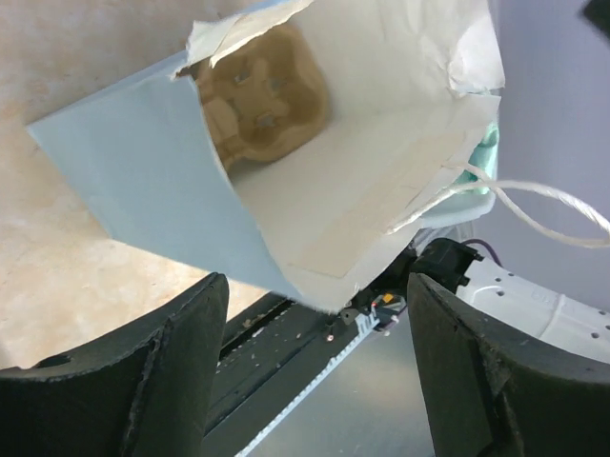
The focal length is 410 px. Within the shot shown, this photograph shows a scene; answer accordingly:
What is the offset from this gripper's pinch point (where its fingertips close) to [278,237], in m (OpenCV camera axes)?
(-0.020, -0.014, 0.107)

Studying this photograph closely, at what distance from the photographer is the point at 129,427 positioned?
0.073 m

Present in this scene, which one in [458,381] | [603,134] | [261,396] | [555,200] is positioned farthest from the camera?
[555,200]

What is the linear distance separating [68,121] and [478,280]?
17.51 inches

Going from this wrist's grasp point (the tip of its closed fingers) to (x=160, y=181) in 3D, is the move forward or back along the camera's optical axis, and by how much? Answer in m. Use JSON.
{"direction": "forward", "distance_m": 0.060}

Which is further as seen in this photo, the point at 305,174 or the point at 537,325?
the point at 537,325

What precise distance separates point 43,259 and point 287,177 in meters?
0.208

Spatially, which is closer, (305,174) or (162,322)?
(162,322)

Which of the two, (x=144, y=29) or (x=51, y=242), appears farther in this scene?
(x=144, y=29)

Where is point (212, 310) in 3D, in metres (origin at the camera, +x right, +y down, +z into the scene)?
(-0.028, 0.025, 0.127)

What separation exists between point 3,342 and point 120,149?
214 mm

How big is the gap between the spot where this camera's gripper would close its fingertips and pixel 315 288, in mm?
51

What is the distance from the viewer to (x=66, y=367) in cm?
6.7

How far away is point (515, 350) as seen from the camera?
7.6 cm

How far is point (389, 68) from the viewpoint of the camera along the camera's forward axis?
324 mm

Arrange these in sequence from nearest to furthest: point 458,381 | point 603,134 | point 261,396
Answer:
point 458,381 < point 261,396 < point 603,134

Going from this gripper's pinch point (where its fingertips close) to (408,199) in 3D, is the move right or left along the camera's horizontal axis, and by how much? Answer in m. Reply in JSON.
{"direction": "right", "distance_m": 0.056}

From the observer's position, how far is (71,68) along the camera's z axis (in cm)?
33.7

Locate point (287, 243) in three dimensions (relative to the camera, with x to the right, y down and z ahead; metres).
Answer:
(-0.010, 0.009, 0.246)

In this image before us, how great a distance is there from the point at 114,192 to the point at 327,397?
0.433 m

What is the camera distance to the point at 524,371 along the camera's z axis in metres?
0.064

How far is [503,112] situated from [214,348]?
0.716 m

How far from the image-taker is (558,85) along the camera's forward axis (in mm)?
622

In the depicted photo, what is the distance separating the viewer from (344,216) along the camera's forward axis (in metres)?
0.249

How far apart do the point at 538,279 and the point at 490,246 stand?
0.354ft

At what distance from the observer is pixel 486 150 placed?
2.050 ft

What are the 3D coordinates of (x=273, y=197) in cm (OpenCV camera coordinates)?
(-2.4, -2.4, 31.5)
